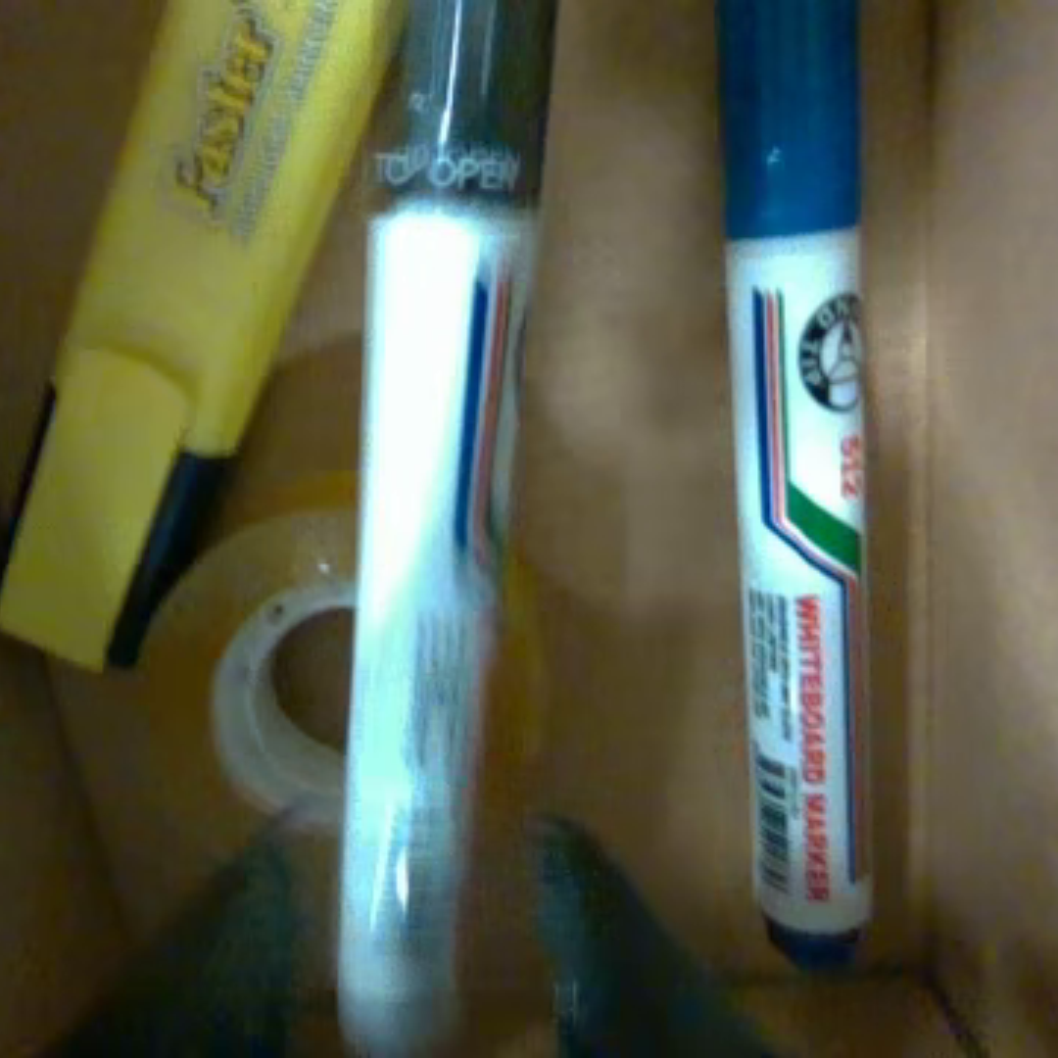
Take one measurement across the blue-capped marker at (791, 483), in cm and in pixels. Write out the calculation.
Real size ≈ 1.4 cm
Edge pixels: (738, 485), (861, 482)
Size in pixels = sqrt((861 - 738)^2 + (485 - 482)^2) = 123 px
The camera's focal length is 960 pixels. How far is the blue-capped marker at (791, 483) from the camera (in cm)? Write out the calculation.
Distance = focal length * real size / size in pixels = 960 * 1.4 / 123 = 10.9 cm
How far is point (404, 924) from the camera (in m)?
0.090
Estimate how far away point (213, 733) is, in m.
0.133
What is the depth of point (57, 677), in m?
0.146
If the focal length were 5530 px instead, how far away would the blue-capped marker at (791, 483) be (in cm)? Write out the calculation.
Distance = focal length * real size / size in pixels = 5530 * 1.4 / 123 = 62.9 cm
